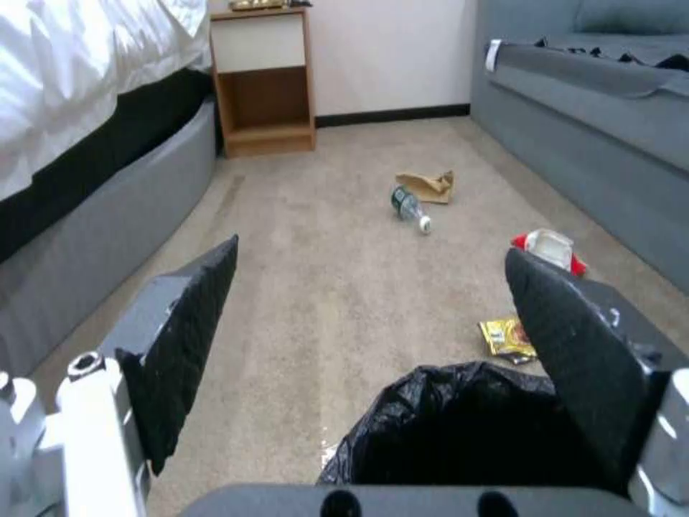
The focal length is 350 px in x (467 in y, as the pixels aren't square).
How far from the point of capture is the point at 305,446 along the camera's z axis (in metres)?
0.52

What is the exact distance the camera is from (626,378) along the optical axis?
0.07 m

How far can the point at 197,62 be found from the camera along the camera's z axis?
1.39 m

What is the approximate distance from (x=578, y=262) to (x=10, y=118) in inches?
41.86

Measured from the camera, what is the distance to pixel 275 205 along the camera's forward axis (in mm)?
1159

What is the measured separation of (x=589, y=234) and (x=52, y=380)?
1233 mm

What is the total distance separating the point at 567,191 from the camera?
1.06 metres

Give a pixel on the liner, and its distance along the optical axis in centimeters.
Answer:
(460, 424), 22.5 centimeters

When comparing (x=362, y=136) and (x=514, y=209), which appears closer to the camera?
(x=514, y=209)

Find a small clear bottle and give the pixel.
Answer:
(408, 207)

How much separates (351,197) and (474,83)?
0.99 m

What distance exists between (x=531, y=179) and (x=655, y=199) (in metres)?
0.46

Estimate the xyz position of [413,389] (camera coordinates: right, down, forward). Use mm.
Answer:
(42, 61, 215)

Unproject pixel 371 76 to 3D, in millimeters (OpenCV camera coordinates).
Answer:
(134, -688, 1772)

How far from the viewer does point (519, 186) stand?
1166 millimetres

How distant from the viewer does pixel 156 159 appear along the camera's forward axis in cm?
97.2

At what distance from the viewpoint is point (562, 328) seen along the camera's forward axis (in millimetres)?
96

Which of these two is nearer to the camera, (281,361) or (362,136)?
(281,361)

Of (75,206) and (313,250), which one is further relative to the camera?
(313,250)
